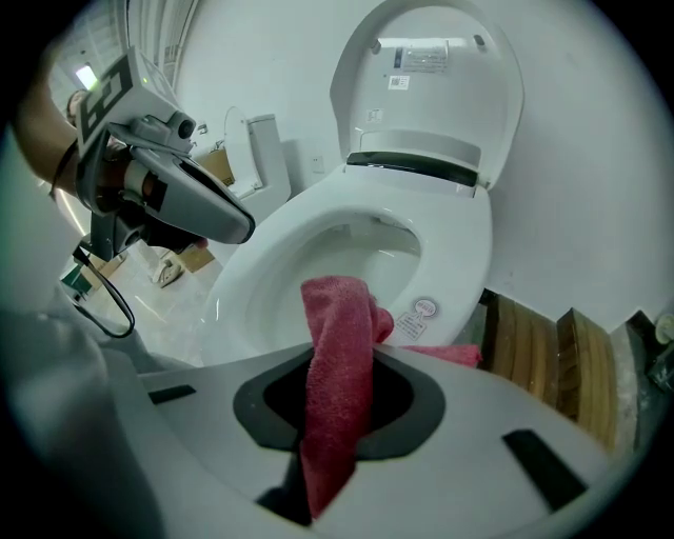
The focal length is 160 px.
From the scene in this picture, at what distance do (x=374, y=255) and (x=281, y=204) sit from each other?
64.6 cm

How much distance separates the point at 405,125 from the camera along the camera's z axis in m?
0.304

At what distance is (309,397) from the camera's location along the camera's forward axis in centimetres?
6.4

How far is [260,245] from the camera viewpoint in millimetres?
254

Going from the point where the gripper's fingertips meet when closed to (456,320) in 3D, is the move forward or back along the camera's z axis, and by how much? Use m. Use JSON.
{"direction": "forward", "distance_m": 0.028}

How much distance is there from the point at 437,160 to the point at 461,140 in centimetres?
9.5

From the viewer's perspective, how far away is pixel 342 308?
0.087m

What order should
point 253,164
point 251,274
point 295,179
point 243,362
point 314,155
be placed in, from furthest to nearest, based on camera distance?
point 295,179 → point 314,155 → point 253,164 → point 251,274 → point 243,362

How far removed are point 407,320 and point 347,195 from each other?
29.5 cm

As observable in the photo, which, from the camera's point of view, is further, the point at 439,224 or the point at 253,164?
the point at 253,164

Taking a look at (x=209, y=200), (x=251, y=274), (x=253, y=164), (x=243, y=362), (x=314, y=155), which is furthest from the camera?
(x=314, y=155)

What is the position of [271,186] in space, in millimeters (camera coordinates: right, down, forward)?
(-344, -399, 735)

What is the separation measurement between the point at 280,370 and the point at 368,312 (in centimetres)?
5.6

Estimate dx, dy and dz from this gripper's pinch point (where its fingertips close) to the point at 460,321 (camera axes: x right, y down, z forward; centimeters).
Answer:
(13.2, 0.5, 2.8)

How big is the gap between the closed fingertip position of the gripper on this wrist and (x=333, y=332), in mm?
33

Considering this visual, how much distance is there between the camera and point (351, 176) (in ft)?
1.224

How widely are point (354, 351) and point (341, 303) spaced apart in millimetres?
27

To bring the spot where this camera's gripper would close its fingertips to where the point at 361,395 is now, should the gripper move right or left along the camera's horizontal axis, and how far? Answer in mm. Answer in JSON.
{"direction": "right", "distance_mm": 18}

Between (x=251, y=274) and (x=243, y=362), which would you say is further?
(x=251, y=274)

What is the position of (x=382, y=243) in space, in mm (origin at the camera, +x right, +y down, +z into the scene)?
(124, -58, 432)

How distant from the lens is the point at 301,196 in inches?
13.66

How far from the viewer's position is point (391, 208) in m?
0.302

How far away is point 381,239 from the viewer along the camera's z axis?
0.429m

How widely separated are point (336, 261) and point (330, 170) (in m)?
0.523

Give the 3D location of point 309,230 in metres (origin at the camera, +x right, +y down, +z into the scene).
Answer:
(-0.058, -0.069, 0.310)

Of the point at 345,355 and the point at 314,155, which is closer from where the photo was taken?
the point at 345,355

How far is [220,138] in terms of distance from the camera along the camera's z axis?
33.41 inches
